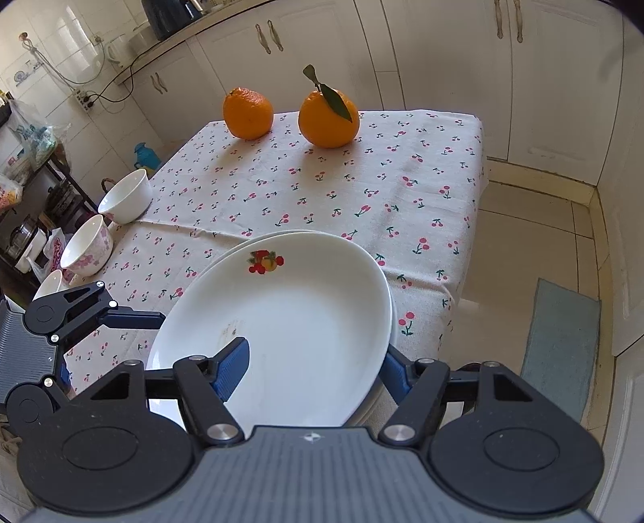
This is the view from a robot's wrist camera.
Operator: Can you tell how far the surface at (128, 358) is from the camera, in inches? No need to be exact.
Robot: Approximately 11in.
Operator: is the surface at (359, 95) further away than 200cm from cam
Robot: Nope
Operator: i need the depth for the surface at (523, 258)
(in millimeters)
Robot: That's 747mm.
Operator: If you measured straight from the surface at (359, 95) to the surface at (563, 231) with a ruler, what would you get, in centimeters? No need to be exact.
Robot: About 87cm apart.
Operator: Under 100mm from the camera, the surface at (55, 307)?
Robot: Nope
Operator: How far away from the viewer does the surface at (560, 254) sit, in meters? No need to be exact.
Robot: It's about 0.70m away.
